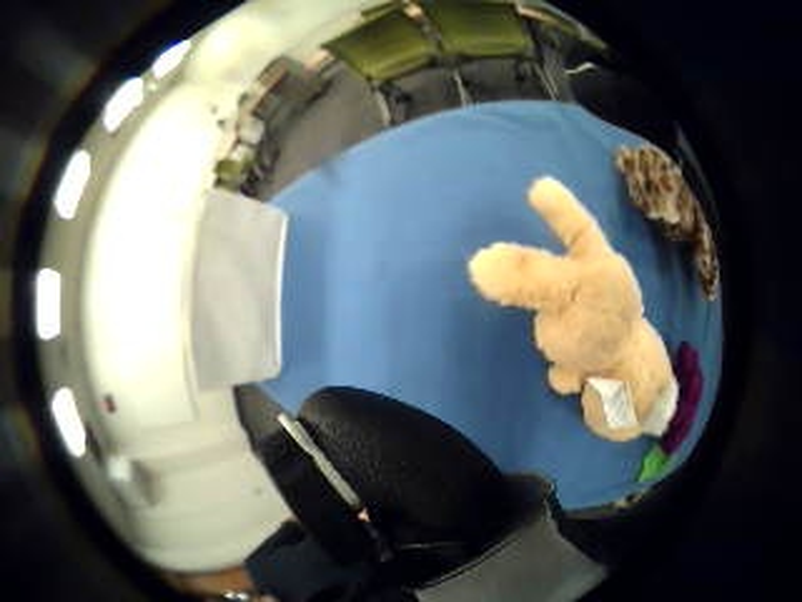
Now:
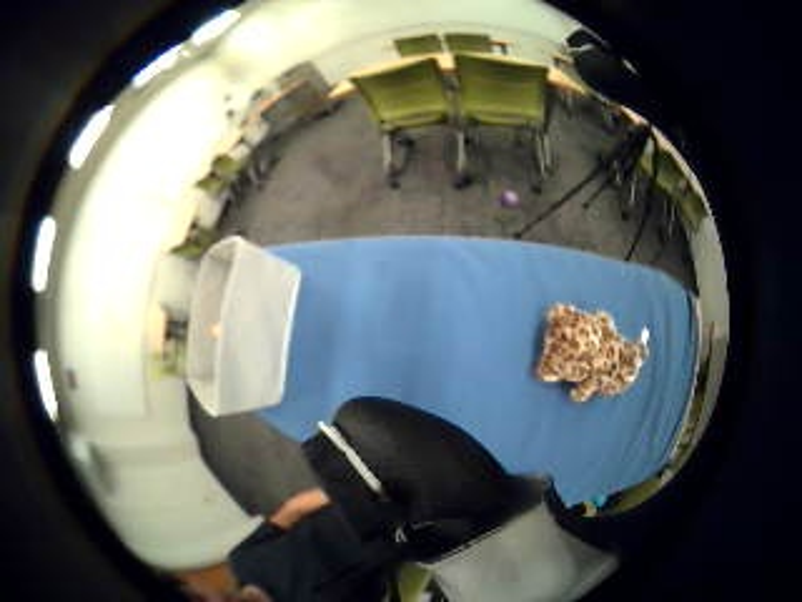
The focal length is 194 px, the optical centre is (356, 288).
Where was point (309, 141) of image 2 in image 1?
[307, 125]
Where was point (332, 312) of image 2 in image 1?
[325, 249]
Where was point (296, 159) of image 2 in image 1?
[298, 144]
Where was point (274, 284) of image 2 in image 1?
[253, 229]
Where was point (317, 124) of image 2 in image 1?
[311, 108]
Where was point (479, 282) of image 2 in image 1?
[508, 153]
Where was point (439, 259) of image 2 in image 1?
[445, 141]
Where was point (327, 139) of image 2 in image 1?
[323, 117]
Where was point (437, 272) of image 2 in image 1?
[446, 156]
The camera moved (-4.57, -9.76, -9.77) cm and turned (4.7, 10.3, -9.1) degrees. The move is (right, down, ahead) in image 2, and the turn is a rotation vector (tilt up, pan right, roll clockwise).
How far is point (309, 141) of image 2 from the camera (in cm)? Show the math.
Same point in image 1: (307, 125)
Lens distortion: too large to triangulate
Depth: about 201.1 cm
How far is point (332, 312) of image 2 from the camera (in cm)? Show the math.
Same point in image 1: (325, 249)
Lens distortion: small
With the camera's turn undone = (325, 249) rotated by (-4.7, -10.3, 9.1) degrees = (294, 257)
Shift in y = 257 - 312 = -55 px
Pixels from centre = 257 - 288 = -31 px
Depth = (focal length * move down - pixels from centre * move ahead) / shift = (194 * (-9.76) - (-31) * (-9.77)) / (-55) = (-1893.44 - 302.87) / (-55) = -2196.31 / (-55) = 39.9 cm
